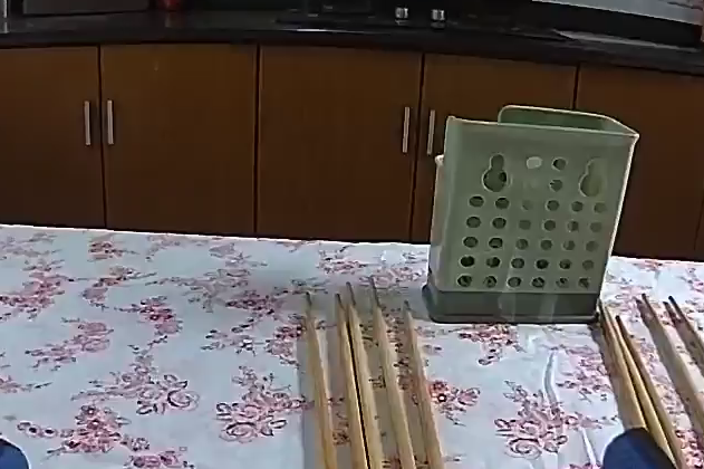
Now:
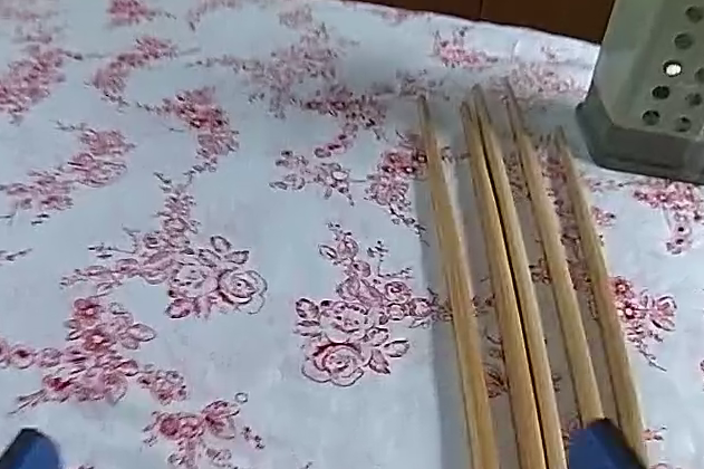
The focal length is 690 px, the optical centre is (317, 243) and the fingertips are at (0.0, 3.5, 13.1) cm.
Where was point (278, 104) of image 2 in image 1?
[208, 304]
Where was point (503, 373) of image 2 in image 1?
[347, 433]
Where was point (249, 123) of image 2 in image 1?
[189, 316]
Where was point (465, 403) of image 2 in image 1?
[319, 448]
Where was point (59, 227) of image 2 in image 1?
[68, 371]
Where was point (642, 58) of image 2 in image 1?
[447, 241]
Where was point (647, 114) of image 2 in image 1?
[461, 279]
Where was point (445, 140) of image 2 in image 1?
[321, 317]
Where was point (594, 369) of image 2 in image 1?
[409, 428]
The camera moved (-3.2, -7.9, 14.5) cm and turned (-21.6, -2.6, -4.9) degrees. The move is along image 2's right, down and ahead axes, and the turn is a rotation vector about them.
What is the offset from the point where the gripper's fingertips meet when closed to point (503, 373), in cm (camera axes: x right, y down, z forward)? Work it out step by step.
Match in image 1: (347, 433)
Lens distortion: small
Without the rotation = (347, 433) rotated by (21.6, 2.6, 4.9) degrees = (373, 172)
Disparity in y = 172 - 373 = -201 px
Pixels from centre = 172 - 243 = -71 px
Depth = (focal length * move down - pixels from centre * move ahead) / disparity = (690 * (-7.9) - (-71) * 14.5) / (-201) = (-5451 - (-1029.5)) / (-201) = -4421.5 / (-201) = 22.0 cm
Right of the camera ~ 6.2 cm
Down from the camera ~ 4.3 cm
From the fingertips = (right, down, depth) - fingertips = (6.2, 4.3, 22.0) - (0.0, 3.5, 13.1) = (6.2, 0.8, 8.9) cm
Between the fingers? no
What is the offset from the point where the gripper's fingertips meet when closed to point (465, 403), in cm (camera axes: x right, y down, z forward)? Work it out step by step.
Match in image 1: (319, 448)
Lens distortion: small
Without the rotation = (319, 448) rotated by (21.6, 2.6, 4.9) degrees = (344, 183)
Disparity in y = 183 - 403 = -220 px
Pixels from centre = 183 - 243 = -60 px
Depth = (focal length * move down - pixels from centre * move ahead) / disparity = (690 * (-7.9) - (-60) * 14.5) / (-220) = (-5451 - (-870)) / (-220) = -4581 / (-220) = 20.8 cm
Right of the camera ~ 4.6 cm
Down from the camera ~ 5.0 cm
From the fingertips = (right, down, depth) - fingertips = (4.6, 5.0, 20.8) - (0.0, 3.5, 13.1) = (4.6, 1.5, 7.7) cm
Between the fingers? no
